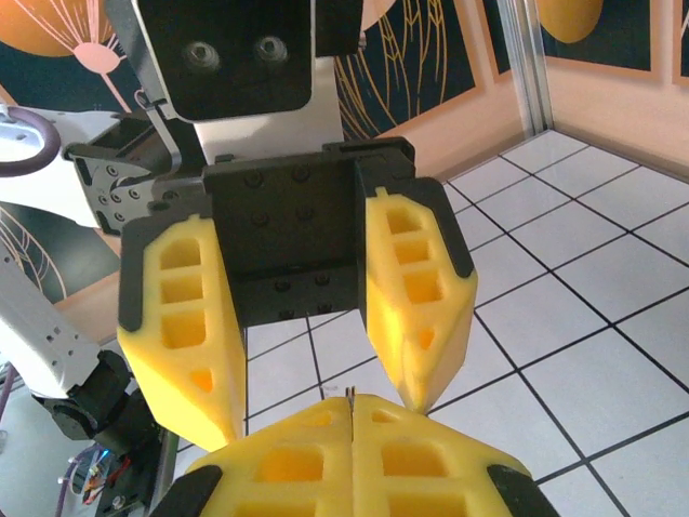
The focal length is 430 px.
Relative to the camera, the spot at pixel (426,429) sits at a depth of 7.3 centimeters.
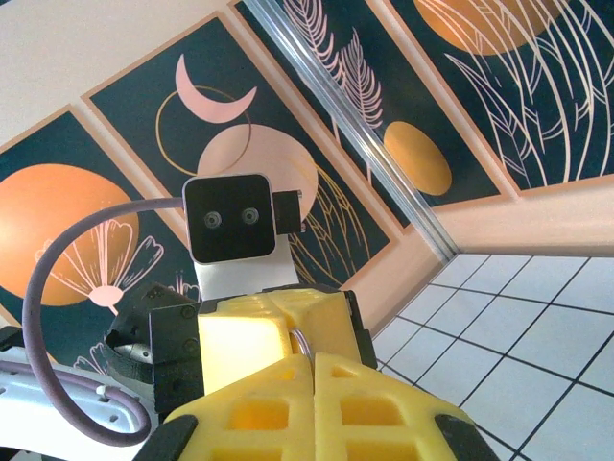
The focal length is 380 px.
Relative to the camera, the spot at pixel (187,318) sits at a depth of 17.3 centimeters.
